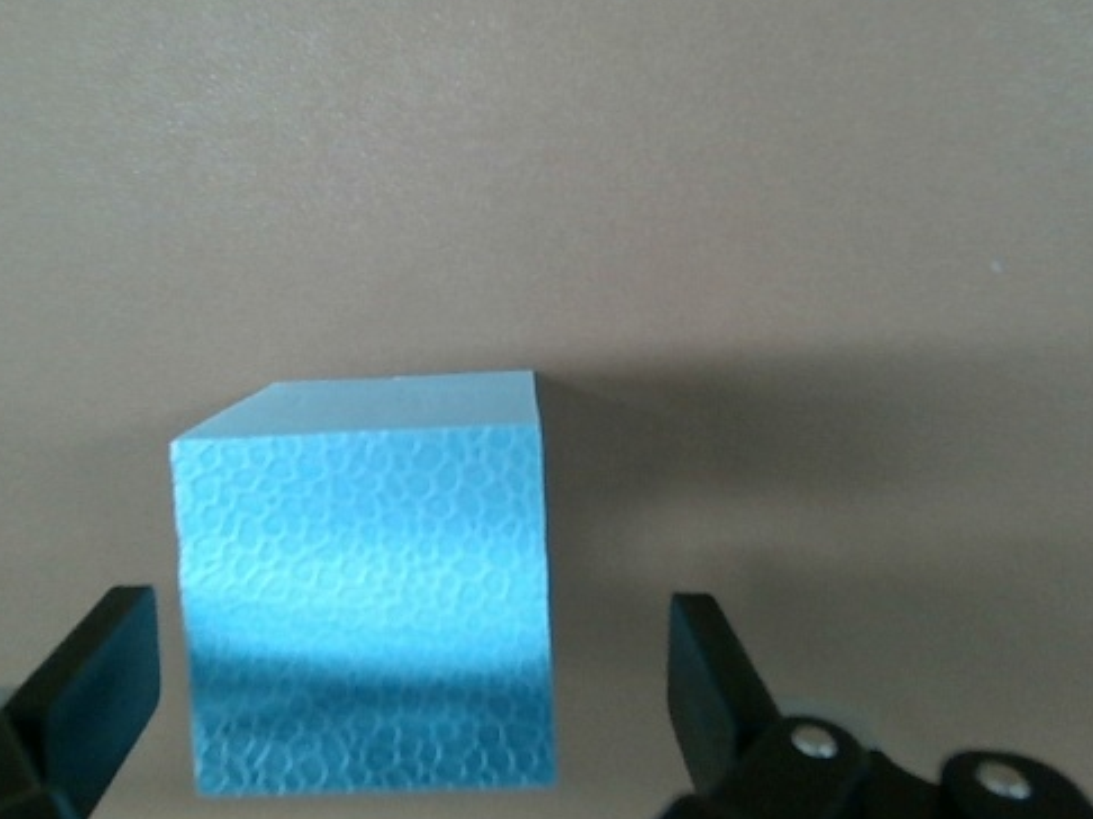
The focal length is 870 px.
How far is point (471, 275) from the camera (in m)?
0.19
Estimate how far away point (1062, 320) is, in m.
0.19
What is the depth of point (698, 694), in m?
0.13
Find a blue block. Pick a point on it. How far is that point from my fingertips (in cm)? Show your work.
Where the fingertips would meet: at (420, 610), depth ~ 16.4 cm
Blue block: at (365, 588), depth ~ 13.2 cm
Ahead = object depth - fingertip depth = 13.2 - 16.4 = -3.2 cm
Right of the fingertips ~ -0.6 cm
Down from the fingertips ~ -1.5 cm
Distance = sqrt(ahead**2 + right**2 + down**2) = sqrt((-3.2)**2 + (-0.6)**2 + (-1.5)**2) = 3.6 cm
